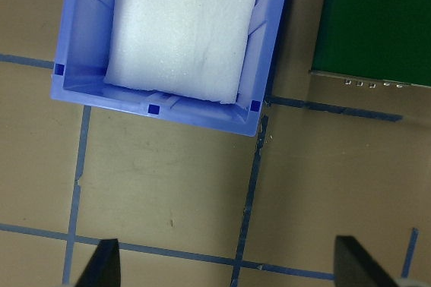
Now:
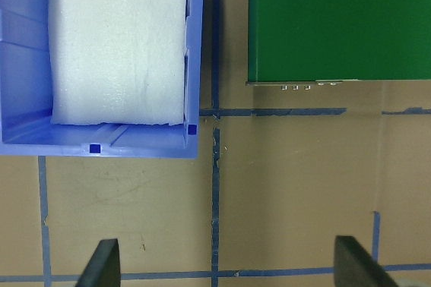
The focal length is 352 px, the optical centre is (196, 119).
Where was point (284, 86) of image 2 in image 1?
[348, 80]
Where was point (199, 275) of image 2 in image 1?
[222, 261]
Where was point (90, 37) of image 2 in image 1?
[157, 1]
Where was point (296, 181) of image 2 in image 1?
[337, 183]
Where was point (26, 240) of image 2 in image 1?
[56, 196]
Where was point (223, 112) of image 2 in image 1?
[274, 100]
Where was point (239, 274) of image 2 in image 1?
[262, 267]
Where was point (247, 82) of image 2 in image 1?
[310, 70]
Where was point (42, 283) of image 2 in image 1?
[65, 242]
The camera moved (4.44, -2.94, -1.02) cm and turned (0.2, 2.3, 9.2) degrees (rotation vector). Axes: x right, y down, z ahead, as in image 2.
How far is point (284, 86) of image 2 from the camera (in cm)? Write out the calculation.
Match in image 1: (348, 80)
Lens distortion: small
Without the rotation = (348, 80) rotated by (-0.2, -2.3, -9.2) degrees = (324, 60)
Parallax in x = 324 - 284 = 40 px
Pixels from centre = 324 - 196 = 128 px
Depth = (focal length * move right - pixels from centre * move ahead) / parallax = (352 * 4.44 - 128 * (-1.02)) / 40 = (1562.88 - (-130.56)) / 40 = 1693.44 / 40 = 42.3 cm
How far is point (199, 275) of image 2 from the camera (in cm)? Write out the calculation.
Match in image 1: (222, 261)
Lens distortion: small
Without the rotation = (222, 261) rotated by (-0.2, -2.3, -9.2) degrees = (230, 257)
Parallax in x = 230 - 199 = 31 px
Pixels from centre = 230 - 196 = 34 px
Depth = (focal length * move right - pixels from centre * move ahead) / parallax = (352 * 4.44 - 34 * (-1.02)) / 31 = (1562.88 - (-34.68)) / 31 = 1597.56 / 31 = 51.5 cm
